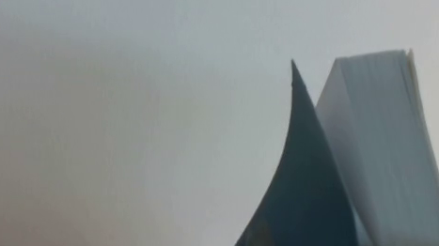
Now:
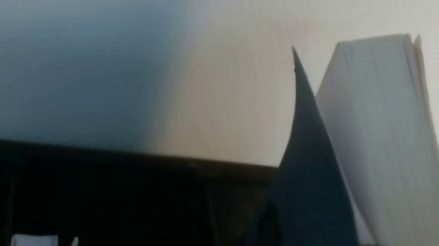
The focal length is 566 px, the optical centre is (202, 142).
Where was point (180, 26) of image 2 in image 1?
[53, 163]
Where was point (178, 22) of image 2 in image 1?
[51, 160]
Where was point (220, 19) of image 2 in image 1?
[79, 157]
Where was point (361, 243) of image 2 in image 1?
on the gripper
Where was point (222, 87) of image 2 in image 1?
[83, 201]
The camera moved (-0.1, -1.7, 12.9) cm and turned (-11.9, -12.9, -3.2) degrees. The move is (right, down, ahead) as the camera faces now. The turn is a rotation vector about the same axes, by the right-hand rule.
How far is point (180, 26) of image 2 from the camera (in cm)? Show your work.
Match in image 1: (53, 163)
Lens distortion: small
Corrected for the turn = (53, 163) rotated by (11.9, 12.9, 3.2) degrees = (185, 41)
Disparity in y = 41 − 26 = 15 px
Pixels from centre = 41 − 142 = -101 px
Depth = (focal length × move down − pixels from centre × move ahead) ÷ disparity = (566 × (-1.7) − (-101) × 12.9) ÷ 15 = (-962.2 − (-1302.9)) ÷ 15 = 340.7 ÷ 15 = 22.7 cm
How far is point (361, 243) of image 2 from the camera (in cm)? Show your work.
Match in image 1: it moves with the camera, so can't triangulate
Depth ≈ 10.8 cm
